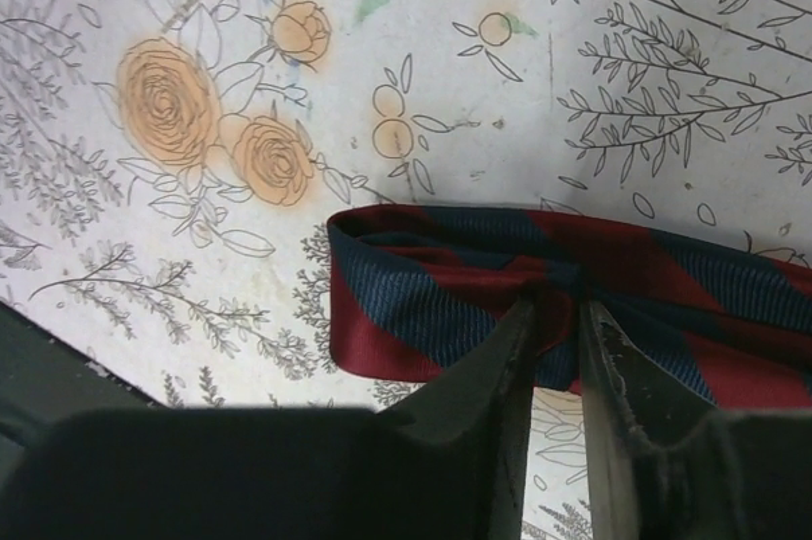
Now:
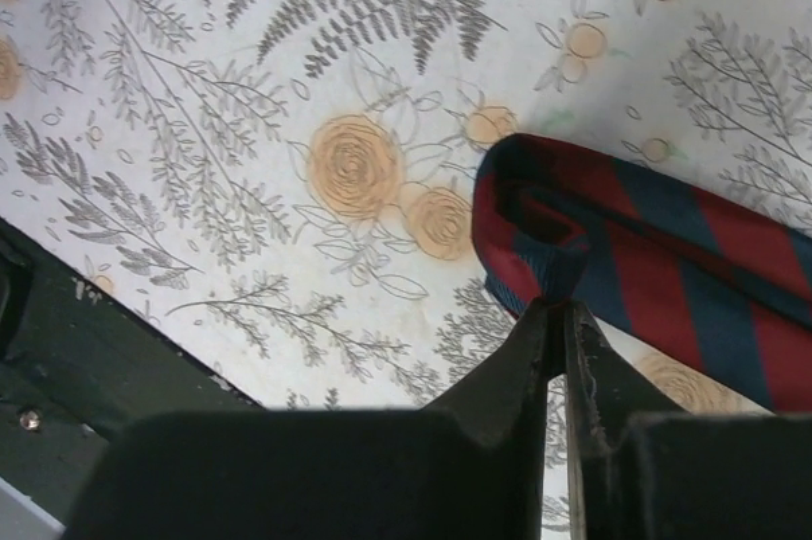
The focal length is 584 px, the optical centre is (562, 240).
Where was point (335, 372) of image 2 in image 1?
[202, 348]
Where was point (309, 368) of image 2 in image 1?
[176, 346]
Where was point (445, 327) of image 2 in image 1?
[301, 286]
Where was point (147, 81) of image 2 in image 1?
out of view
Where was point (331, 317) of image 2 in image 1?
[184, 286]
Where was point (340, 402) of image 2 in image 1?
[215, 381]
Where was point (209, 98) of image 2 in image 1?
[2, 42]
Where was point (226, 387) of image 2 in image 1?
[103, 374]
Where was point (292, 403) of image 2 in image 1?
[169, 386]
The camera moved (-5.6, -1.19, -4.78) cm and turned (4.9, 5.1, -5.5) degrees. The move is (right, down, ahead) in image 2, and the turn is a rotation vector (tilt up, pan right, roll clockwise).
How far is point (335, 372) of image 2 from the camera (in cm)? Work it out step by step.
Same point in image 1: (202, 348)
Lens distortion: small
Without the rotation = (202, 348) rotated by (-4.9, -5.1, 5.5) degrees = (106, 368)
Parallax in x = 106 − 335 = -229 px
Pixels from centre = 106 − 562 = -456 px
Depth = (focal length × move right − pixels from centre × move ahead) / parallax = (584 × (-5.6) − (-456) × (-4.78)) / (-229) = (-3270.4 − 2179.68) / (-229) = -5450.08 / (-229) = 23.8 cm
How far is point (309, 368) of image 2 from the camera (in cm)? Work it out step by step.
Same point in image 1: (176, 346)
Lens distortion: small
Without the rotation = (176, 346) rotated by (-4.9, -5.1, 5.5) degrees = (77, 364)
Parallax in x = 77 − 309 = -232 px
Pixels from centre = 77 − 562 = -485 px
Depth = (focal length × move right − pixels from centre × move ahead) / parallax = (584 × (-5.6) − (-485) × (-4.78)) / (-232) = (-3270.4 − 2318.3) / (-232) = -5588.7 / (-232) = 24.1 cm
